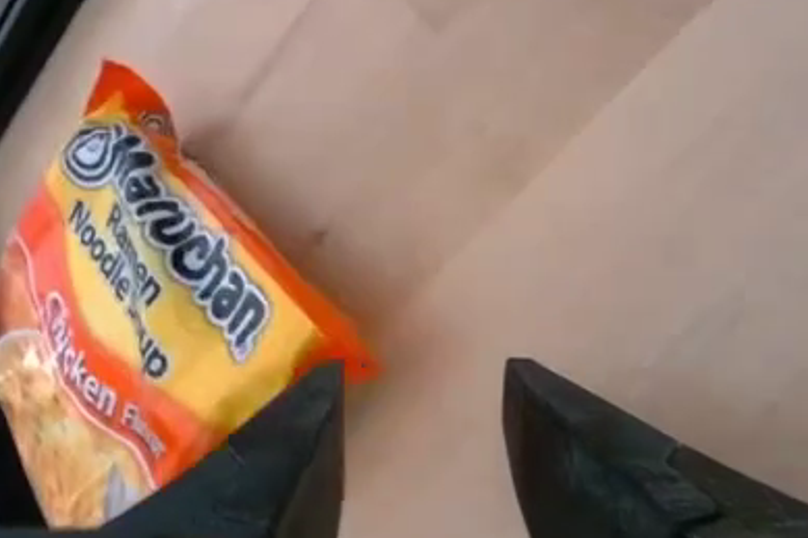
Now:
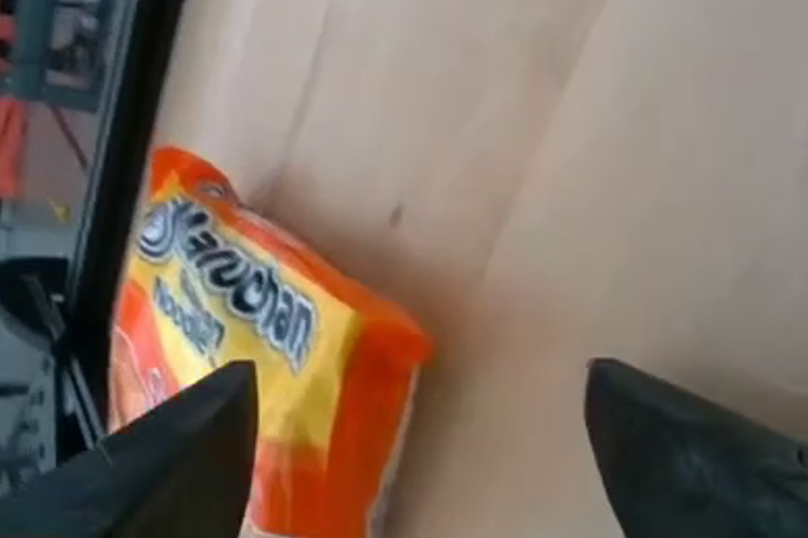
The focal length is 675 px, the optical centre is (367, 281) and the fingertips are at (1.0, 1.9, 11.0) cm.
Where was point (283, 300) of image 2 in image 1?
[230, 280]
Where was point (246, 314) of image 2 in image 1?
[184, 279]
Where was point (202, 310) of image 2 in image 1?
[133, 258]
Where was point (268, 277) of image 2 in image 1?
[216, 248]
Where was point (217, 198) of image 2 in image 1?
[158, 133]
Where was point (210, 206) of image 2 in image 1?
[155, 146]
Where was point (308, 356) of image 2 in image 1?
[255, 349]
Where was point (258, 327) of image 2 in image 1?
[195, 295]
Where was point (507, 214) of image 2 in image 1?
[444, 263]
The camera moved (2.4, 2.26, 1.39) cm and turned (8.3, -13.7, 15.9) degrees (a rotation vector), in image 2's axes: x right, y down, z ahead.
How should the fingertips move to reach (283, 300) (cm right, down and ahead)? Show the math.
In image 1: (230, 280)
Lens distortion: small
Corrected for the turn = (230, 280) rotated by (-8.3, 13.7, -15.9) degrees = (409, 392)
Parallax in x = 409 - 283 = 126 px
Pixels from centre = 409 - 367 = 42 px
Depth = (focal length * move right - pixels from centre * move ahead) / parallax = (675 * 2.4 - 42 * 1.39) / 126 = (1620 - 58.38) / 126 = 1561.62 / 126 = 12.4 cm
Right of the camera = (x - centre x) * depth / focal length = (283 - 367) * 12.4 / 675 = -1.5 cm
Down from the camera = (y - centre y) * depth / focal length = (300 - 281) * 12.4 / 675 = 0.3 cm
Offset = (right, down, depth) - fingertips = (-1.5, 0.3, 12.4) - (1.0, 1.9, 11.0) = (-2.5, -1.6, 1.4) cm
Between the fingers? no
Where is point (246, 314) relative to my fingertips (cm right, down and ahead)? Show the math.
In image 1: (184, 279)
Lens distortion: small
Corrected for the turn = (184, 279) rotated by (-8.3, 13.7, -15.9) degrees = (366, 402)
Parallax in x = 366 - 246 = 120 px
Pixels from centre = 366 - 367 = -1 px
Depth = (focal length * move right - pixels from centre * move ahead) / parallax = (675 * 2.4 - (-1) * 1.39) / 120 = (1620 - (-1.39)) / 120 = 1621.39 / 120 = 13.5 cm
Right of the camera = (x - centre x) * depth / focal length = (246 - 367) * 13.5 / 675 = -2.4 cm
Down from the camera = (y - centre y) * depth / focal length = (314 - 281) * 13.5 / 675 = 0.7 cm
Offset = (right, down, depth) - fingertips = (-2.4, 0.7, 13.5) - (1.0, 1.9, 11.0) = (-3.4, -1.2, 2.5) cm
Between the fingers? no
